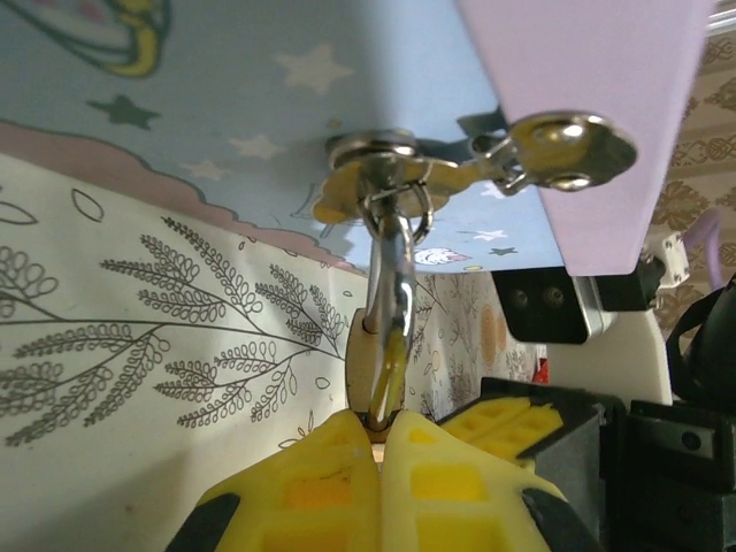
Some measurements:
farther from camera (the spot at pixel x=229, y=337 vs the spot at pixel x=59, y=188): the spot at pixel x=229, y=337
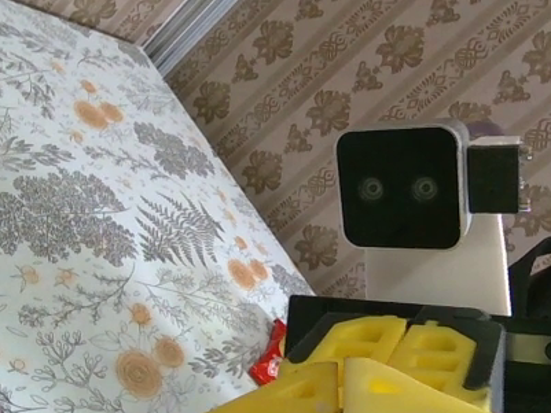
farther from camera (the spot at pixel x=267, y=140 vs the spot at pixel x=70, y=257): the spot at pixel x=267, y=140
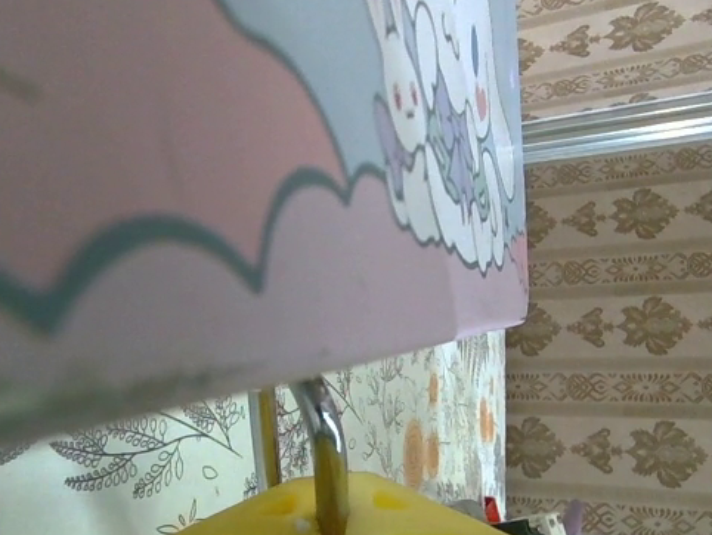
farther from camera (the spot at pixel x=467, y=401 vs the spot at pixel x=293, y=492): the spot at pixel x=467, y=401
